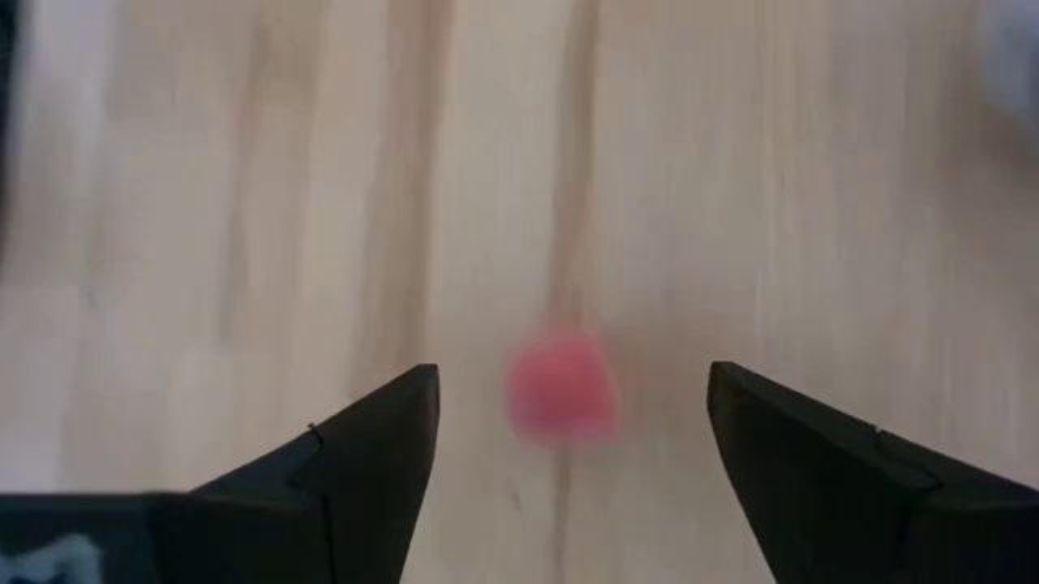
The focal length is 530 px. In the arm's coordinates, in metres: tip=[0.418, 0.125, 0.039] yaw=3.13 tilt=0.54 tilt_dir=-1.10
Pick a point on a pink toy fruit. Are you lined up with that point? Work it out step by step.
Pink toy fruit: pixel (560, 399)
Spot straight below the gripper: (598, 376)
Offset right in the image ≈ -0.010 m
Offset up in the image ≈ -0.007 m
Image right, in the arm's axes = (cos(yaw), sin(yaw)) = (cos(3.13), sin(3.13)) = (-1.000, 0.012)
Image up, in the arm's axes = (-sin(yaw), cos(yaw)) = (-0.012, -1.000)
Move = offset right × image right + offset up × image up = -0.010 × (-1.000, 0.012) + (-0.007) × (-0.012, -1.000) = (0.010, 0.007) m
New position = tip + move = (0.418, 0.125) + (0.010, 0.007) = (0.428, 0.132) m
Distance to move = √(0.010² + 0.007²) = 0.012 m
Lined up (within 0.02 m)? 0.012 < 0.02, so yes
